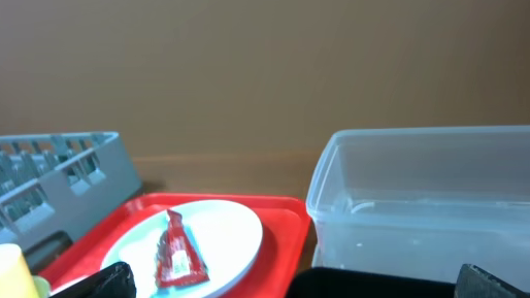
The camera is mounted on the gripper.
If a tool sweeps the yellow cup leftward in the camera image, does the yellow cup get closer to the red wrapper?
No.
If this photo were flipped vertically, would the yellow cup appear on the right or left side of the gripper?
Left.
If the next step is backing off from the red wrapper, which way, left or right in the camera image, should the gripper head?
Right.
